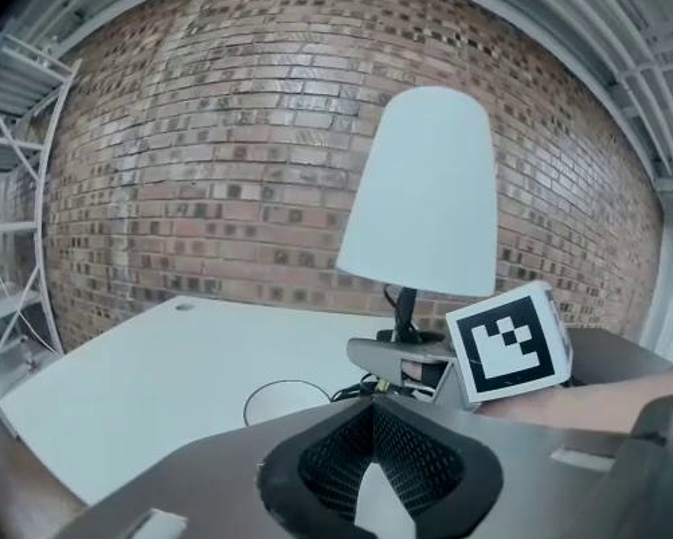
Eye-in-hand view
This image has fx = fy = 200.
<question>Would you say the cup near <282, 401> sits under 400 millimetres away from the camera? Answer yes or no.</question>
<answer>Yes</answer>
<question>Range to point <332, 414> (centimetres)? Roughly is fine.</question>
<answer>8 centimetres</answer>
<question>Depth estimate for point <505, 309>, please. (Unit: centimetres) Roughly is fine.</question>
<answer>9 centimetres</answer>
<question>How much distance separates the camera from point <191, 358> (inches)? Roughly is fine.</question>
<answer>13 inches</answer>
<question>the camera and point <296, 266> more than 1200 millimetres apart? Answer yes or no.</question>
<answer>No</answer>
